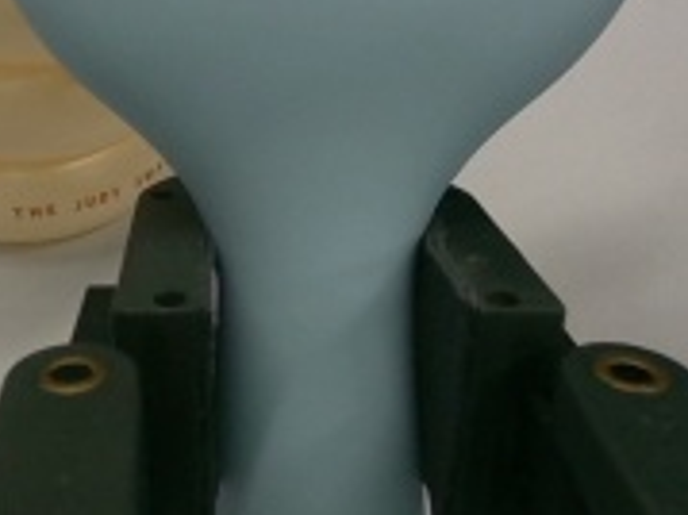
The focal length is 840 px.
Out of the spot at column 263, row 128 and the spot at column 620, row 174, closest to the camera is the spot at column 263, row 128.
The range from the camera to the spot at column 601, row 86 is 386 mm.
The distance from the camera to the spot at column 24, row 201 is 224 mm.
